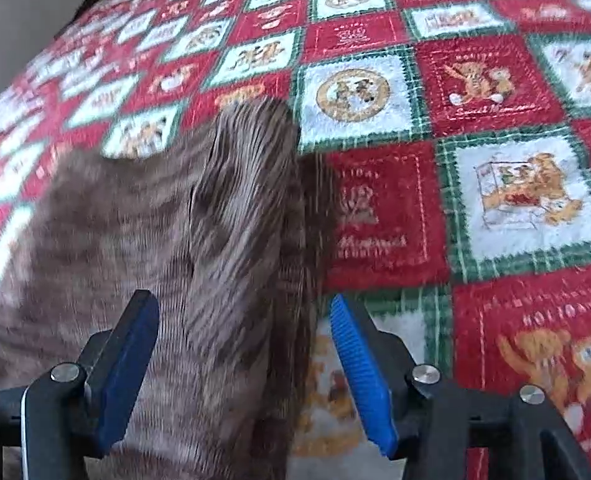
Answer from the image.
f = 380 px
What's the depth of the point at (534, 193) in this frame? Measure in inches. 6.4 inches
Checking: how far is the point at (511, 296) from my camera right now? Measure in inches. 5.5 inches
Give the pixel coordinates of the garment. (171, 244)
